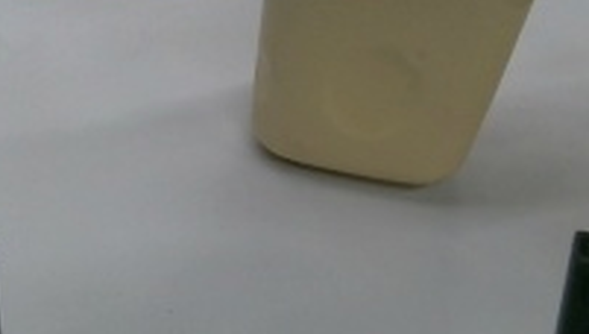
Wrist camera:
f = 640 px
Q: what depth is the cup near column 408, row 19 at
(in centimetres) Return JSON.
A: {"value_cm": 20.7}
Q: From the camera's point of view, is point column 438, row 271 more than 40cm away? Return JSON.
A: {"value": false}
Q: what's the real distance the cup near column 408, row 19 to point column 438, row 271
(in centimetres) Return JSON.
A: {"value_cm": 8.2}
